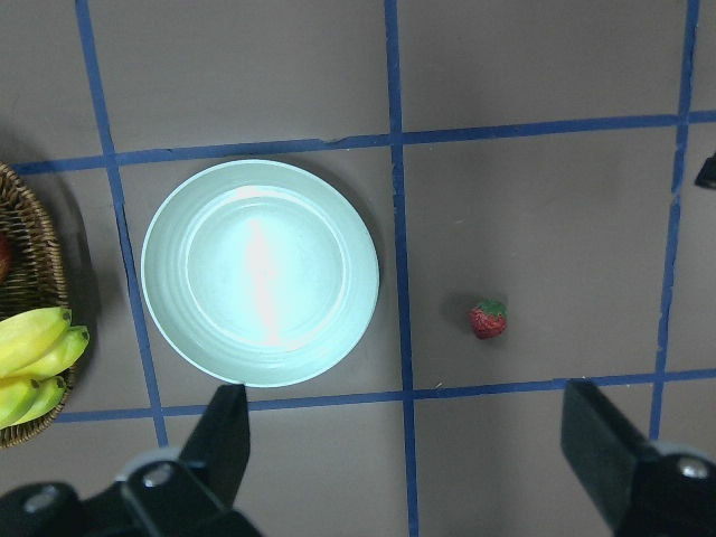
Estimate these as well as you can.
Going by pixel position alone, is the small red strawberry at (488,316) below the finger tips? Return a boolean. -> false
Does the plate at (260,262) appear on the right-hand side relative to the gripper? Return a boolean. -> false
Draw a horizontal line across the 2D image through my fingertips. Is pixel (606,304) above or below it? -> above
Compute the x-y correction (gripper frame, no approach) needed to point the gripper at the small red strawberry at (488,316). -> 8.6 centimetres to the right, then 6.3 centimetres down
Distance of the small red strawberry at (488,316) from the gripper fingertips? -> 30.5 centimetres
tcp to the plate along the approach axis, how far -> 29.3 centimetres
